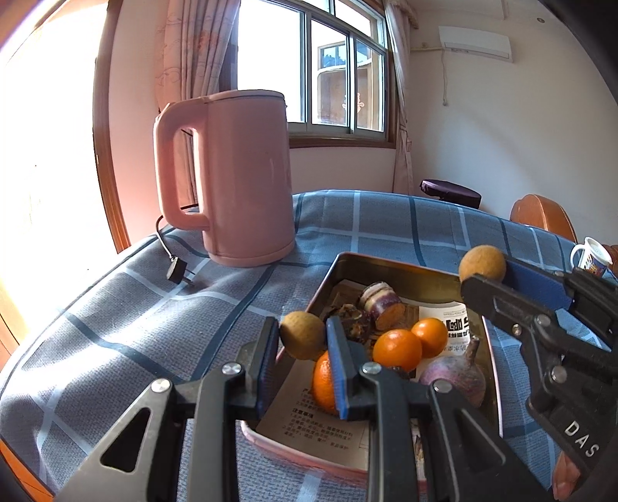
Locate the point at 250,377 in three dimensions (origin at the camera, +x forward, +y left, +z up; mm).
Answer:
(75, 18, -40)

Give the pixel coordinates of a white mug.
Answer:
(591, 259)

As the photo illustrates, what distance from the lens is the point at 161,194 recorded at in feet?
0.76

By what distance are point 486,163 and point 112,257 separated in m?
2.98

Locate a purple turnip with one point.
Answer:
[454, 380]

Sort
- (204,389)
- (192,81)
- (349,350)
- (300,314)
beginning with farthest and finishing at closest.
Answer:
(192,81) → (300,314) → (349,350) → (204,389)

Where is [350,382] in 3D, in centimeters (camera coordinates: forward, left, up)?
(7.3, -1.6, -4.0)

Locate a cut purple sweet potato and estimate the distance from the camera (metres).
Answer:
[382,305], 0.195 metres

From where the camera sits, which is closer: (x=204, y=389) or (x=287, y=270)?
(x=204, y=389)

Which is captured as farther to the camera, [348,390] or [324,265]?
[324,265]

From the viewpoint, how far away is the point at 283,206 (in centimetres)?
31.7

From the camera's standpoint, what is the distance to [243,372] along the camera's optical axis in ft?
0.25

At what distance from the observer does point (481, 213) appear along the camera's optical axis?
361mm

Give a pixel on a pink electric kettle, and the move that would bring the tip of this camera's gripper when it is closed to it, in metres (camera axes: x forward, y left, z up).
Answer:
[236,178], offset (0.130, 0.078, 0.137)

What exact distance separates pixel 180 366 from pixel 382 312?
174 mm

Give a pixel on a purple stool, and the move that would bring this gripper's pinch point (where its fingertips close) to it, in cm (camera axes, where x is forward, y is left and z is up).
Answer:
(450, 191), offset (152.1, -126.0, 65.1)

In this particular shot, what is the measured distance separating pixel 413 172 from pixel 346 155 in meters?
1.19

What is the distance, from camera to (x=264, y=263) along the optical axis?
31.5 centimetres

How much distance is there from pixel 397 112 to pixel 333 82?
2.922 feet

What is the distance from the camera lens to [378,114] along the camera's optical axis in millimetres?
1856

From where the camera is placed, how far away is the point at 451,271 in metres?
0.30

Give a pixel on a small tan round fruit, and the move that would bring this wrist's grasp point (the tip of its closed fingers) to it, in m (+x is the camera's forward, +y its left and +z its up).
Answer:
(301, 340), offset (-0.018, 0.000, -0.003)

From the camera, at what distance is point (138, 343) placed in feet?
0.52
